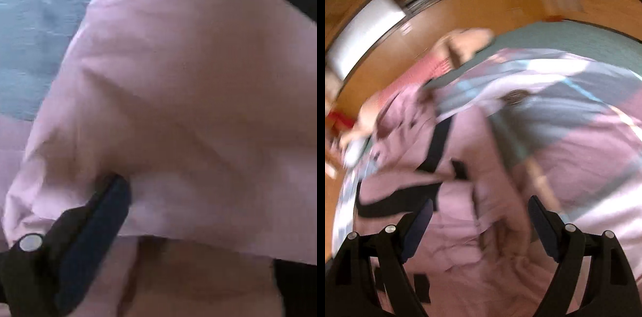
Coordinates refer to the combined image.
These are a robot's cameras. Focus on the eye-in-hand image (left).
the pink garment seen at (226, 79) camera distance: 13.0 cm.
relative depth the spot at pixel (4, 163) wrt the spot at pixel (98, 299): 5.3 cm.
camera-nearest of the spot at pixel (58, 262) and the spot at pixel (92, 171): The spot at pixel (58, 262).
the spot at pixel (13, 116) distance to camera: 19.1 cm.
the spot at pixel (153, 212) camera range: 13.2 cm.
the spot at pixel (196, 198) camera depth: 13.3 cm.
